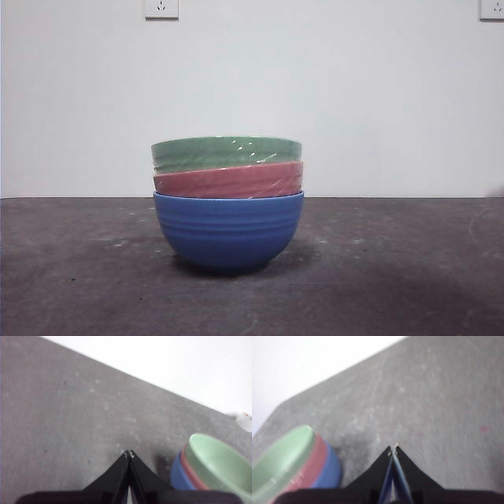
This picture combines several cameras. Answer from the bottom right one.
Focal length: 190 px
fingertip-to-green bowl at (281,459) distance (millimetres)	355
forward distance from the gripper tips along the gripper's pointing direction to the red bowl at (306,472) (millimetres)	126
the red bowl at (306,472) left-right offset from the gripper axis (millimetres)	130 left
